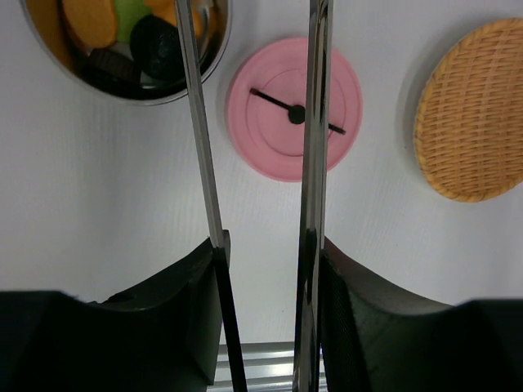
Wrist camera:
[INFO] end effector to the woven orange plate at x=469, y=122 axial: 0.188 meters.
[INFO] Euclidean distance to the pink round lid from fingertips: 0.143 meters.
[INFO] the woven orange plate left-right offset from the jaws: 0.206 meters right.
